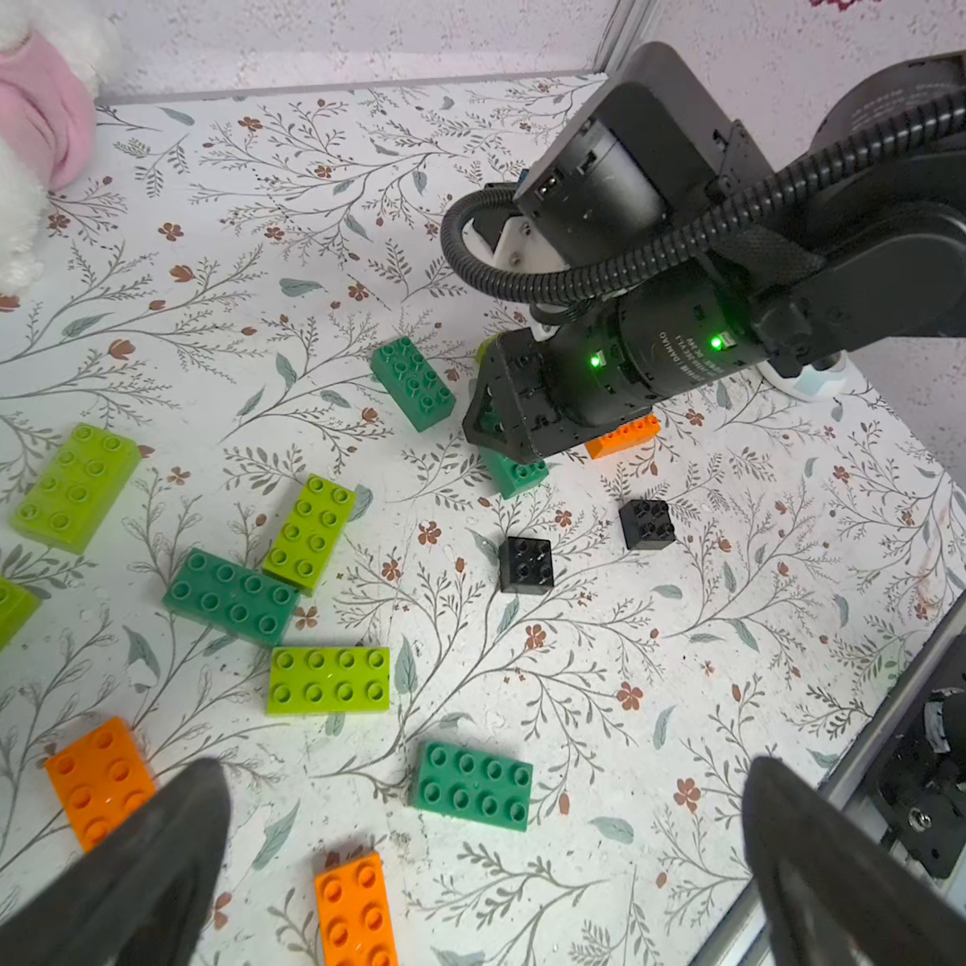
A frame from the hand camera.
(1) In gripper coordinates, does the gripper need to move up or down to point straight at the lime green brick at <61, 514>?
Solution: down
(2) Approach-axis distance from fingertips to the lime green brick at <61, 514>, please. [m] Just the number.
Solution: 0.186
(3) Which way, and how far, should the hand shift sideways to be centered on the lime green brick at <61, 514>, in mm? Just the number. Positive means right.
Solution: -229
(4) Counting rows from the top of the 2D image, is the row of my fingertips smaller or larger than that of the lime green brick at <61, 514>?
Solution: larger
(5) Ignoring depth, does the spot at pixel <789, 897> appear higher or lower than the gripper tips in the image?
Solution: lower
